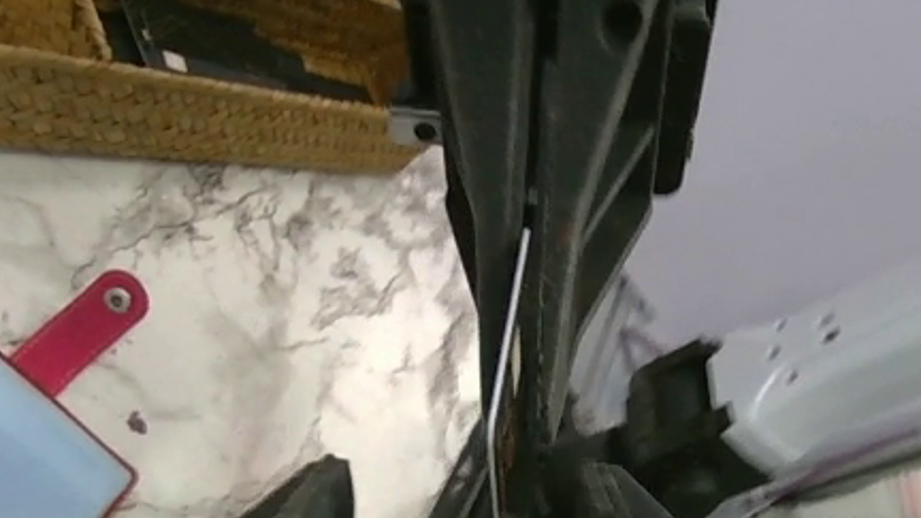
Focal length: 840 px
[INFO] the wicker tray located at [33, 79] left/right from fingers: Left by 15.5 cm
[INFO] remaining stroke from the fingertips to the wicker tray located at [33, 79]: 18.1 cm
